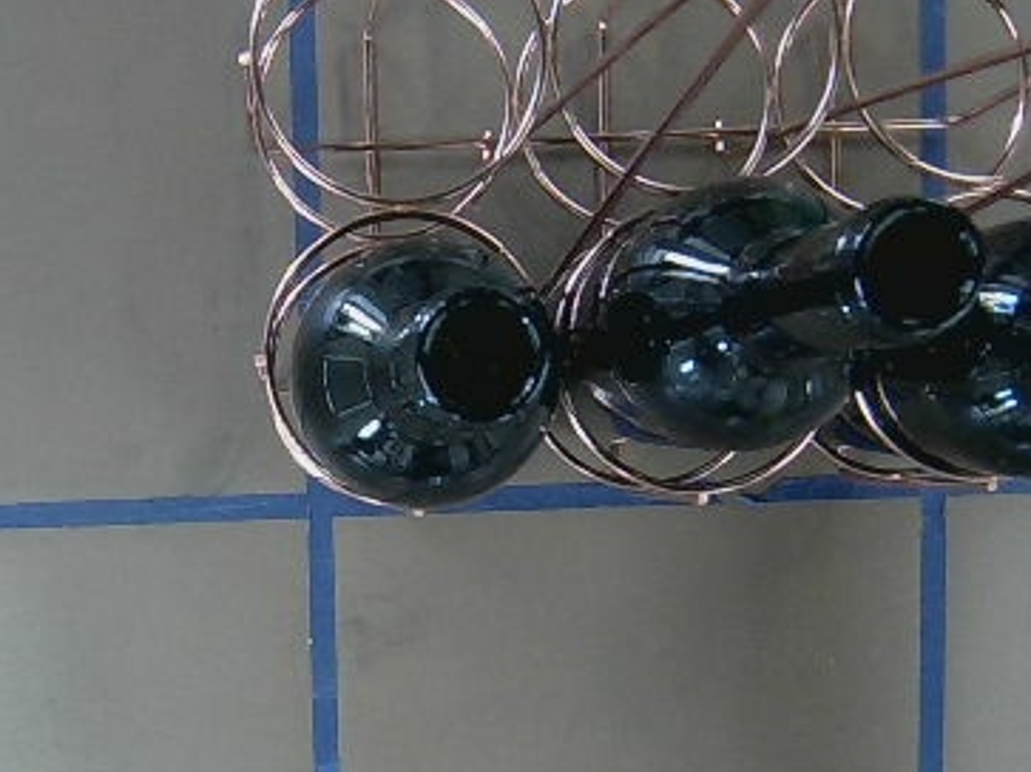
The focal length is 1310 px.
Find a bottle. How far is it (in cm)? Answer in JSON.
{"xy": [719, 322], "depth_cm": 31.8}
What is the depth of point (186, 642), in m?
0.512
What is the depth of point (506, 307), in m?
0.247
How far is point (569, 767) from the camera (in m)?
0.520
